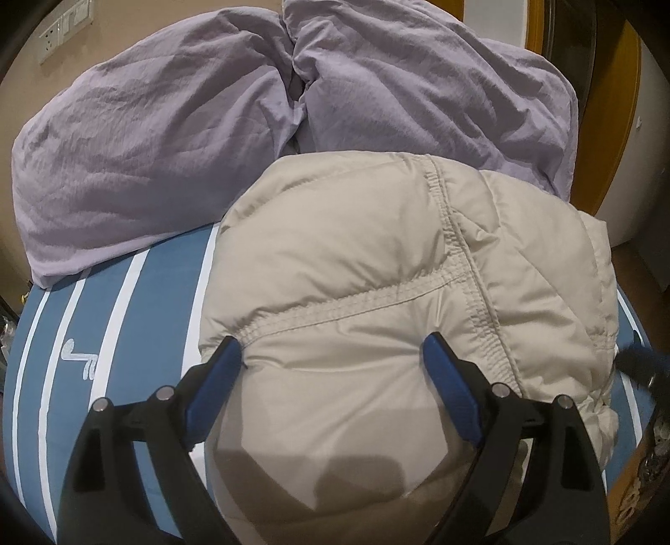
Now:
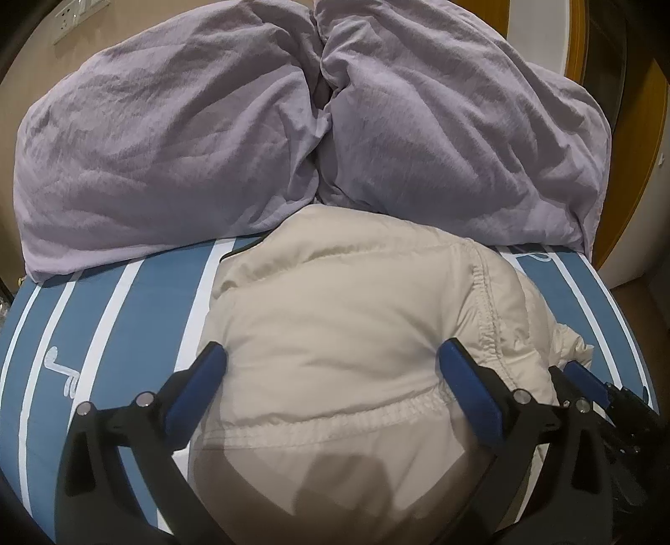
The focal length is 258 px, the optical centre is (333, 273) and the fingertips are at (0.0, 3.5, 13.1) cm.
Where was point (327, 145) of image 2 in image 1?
[304, 131]
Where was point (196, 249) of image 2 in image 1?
[197, 233]
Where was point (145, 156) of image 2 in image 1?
[147, 154]
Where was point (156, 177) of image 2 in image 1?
[158, 172]
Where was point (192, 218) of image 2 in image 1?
[192, 205]
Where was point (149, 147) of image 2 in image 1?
[151, 146]
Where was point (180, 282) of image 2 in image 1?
[185, 261]
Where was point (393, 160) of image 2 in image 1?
[361, 137]
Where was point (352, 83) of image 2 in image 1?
[321, 76]
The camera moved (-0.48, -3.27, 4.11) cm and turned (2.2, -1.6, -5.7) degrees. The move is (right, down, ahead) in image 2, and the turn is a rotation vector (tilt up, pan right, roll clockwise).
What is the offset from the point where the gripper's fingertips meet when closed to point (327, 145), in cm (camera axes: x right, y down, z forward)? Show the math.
Match in image 1: (304, 131)
Lens distortion: too large to triangulate
Estimated depth: about 27.5 cm
Right of the camera: about -0.8 cm
Down from the camera: about -15.0 cm
Offset = (right, down, depth) - fingertips = (-0.8, -15.0, 27.5) - (0.0, 3.5, 13.1) = (-0.8, -18.5, 14.4) cm
Between the fingers? no
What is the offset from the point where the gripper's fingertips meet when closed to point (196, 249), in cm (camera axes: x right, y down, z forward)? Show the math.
Match in image 1: (197, 233)
Lens distortion: too large to triangulate
Estimated depth: about 29.7 cm
Right of the camera: about -17.7 cm
Down from the camera: about -3.2 cm
Offset = (right, down, depth) - fingertips = (-17.7, -3.2, 29.7) - (0.0, 3.5, 13.1) = (-17.7, -6.7, 16.6) cm
Between the fingers? no
